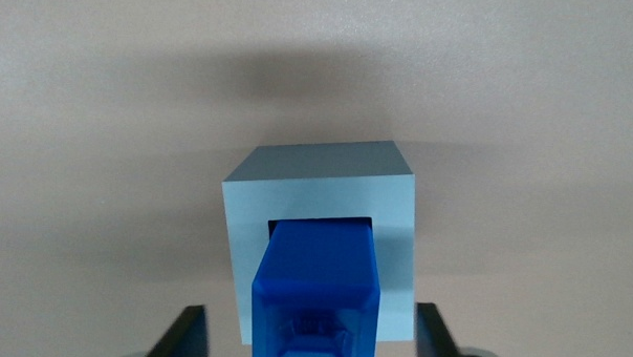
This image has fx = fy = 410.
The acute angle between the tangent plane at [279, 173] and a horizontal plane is 89°.
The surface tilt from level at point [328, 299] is 36°.
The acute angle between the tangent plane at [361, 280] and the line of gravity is 3°.
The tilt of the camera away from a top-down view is 17°.
